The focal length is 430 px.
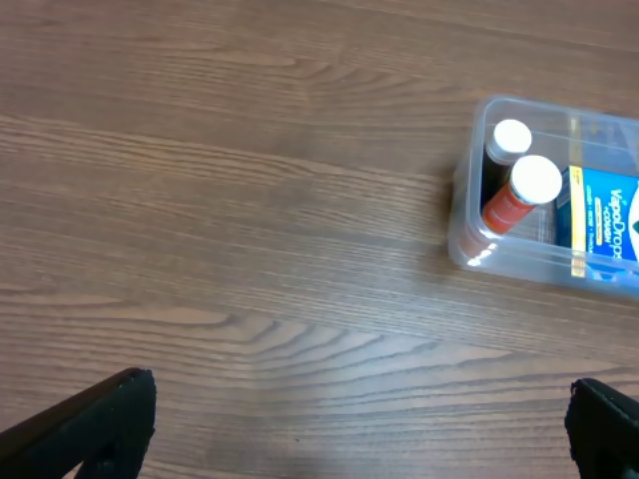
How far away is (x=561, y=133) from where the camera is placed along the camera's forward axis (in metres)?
0.37

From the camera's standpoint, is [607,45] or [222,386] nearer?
[222,386]

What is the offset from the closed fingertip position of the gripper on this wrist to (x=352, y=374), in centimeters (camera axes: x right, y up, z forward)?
(2.1, -8.2, 27.4)

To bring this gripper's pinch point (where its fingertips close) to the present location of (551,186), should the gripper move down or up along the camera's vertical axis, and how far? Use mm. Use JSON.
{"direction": "up", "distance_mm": 69}

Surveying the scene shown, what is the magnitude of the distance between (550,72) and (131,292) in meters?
0.50

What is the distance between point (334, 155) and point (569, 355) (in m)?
0.29

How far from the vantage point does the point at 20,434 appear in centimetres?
6.8

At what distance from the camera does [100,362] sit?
1.221ft

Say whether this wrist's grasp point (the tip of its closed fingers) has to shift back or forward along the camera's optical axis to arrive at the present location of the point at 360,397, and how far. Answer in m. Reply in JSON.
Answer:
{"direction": "forward", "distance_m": 0.268}

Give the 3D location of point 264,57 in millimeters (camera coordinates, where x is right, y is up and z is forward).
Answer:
(-59, 198, 479)

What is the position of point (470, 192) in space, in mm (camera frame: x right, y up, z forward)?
(115, 36, 320)

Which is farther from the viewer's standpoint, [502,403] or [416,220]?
[416,220]

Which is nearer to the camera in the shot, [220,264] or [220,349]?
[220,349]

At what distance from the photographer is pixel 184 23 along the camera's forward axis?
0.49 m

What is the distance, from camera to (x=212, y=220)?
1.360 feet

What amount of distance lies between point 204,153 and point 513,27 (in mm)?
392

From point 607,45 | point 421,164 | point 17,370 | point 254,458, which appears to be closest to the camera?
point 254,458

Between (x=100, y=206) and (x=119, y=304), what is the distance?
96mm

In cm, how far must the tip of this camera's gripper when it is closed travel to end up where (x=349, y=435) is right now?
28.8

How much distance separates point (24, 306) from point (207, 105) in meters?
0.25

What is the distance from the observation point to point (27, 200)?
42.0cm

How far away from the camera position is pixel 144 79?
0.47 meters

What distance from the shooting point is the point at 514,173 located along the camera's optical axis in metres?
0.28

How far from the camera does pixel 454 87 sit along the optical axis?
1.540 ft

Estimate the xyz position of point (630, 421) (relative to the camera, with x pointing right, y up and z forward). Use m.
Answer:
(0.054, -0.032, 0.069)

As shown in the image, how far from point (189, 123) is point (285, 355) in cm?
25.1

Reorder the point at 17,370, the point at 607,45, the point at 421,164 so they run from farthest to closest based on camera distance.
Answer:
the point at 607,45 > the point at 421,164 > the point at 17,370
